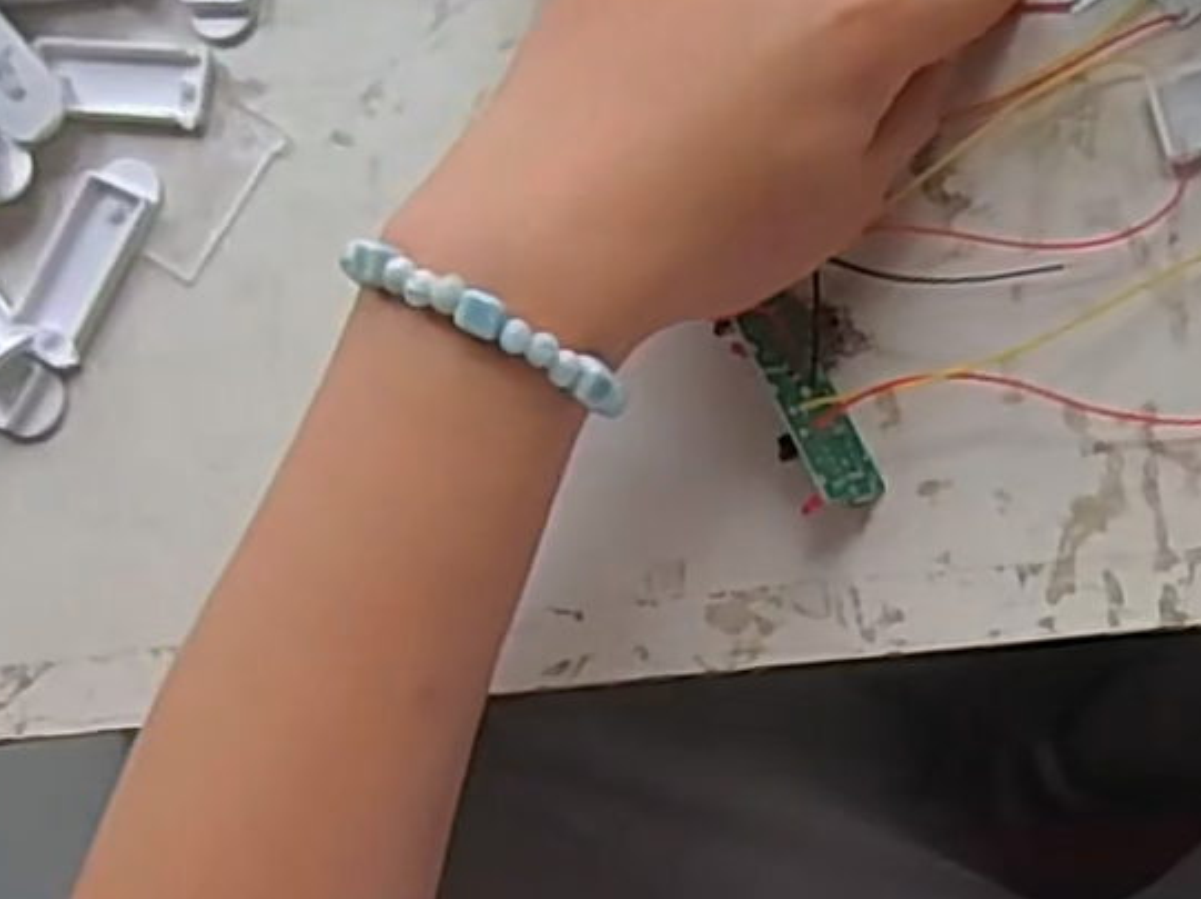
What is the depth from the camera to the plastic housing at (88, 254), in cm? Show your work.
Opposite edges: (141, 162), (38, 359)
True size across the line of sight ≈ 5.9 cm
Apparent size = √((141 - 38)² + (359 - 162)²) = 222 px
Focal length ≈ 1430 px
Depth = focal length × true size / apparent size = 1430 × 5.9 / 222 = 38.0 cm
